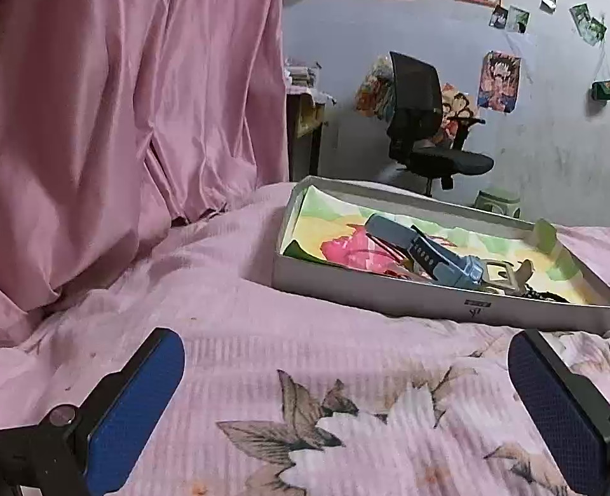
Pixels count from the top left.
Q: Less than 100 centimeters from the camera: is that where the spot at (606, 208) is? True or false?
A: false
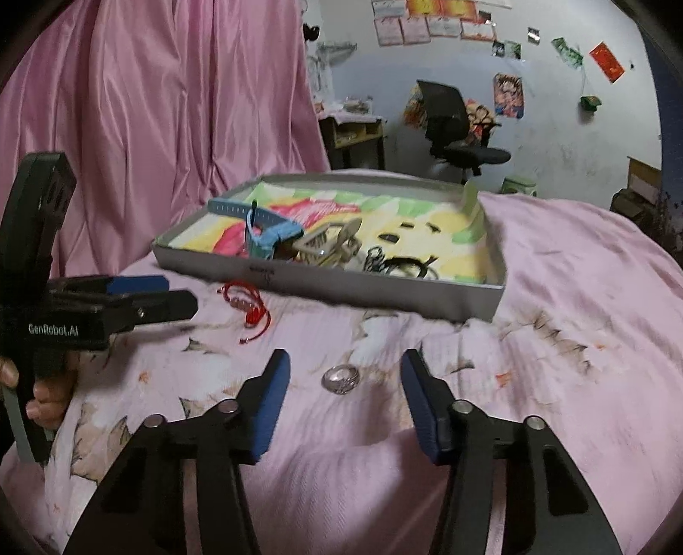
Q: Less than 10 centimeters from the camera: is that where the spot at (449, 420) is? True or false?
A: true
